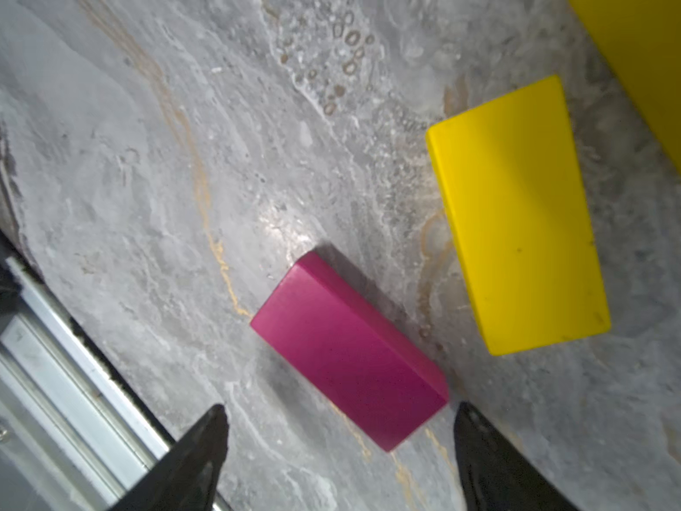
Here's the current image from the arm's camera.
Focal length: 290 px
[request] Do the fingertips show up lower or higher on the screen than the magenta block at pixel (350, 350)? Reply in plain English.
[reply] In the picture, the fingertips appear lower than the magenta block at pixel (350, 350).
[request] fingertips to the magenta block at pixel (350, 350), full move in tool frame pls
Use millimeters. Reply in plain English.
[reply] The hand-frame displacement from the fingertips to the magenta block at pixel (350, 350) is 1mm right, 23mm up and 6mm forward.
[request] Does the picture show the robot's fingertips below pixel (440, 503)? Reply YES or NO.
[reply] NO.
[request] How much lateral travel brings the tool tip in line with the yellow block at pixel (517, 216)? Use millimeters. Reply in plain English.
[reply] I need to move sideways to line up with the yellow block at pixel (517, 216), and the move is 43mm right.
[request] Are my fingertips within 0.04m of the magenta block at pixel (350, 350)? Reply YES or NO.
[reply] YES
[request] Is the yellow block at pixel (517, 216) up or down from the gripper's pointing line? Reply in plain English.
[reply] For pointing at the yellow block at pixel (517, 216), the required vertical shift in gripper coordinates is up.
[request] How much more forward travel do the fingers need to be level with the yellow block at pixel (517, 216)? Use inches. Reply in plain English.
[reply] Projected onto the approach axis, the distance from the fingertips to the yellow block at pixel (517, 216) comes to 0.3in.
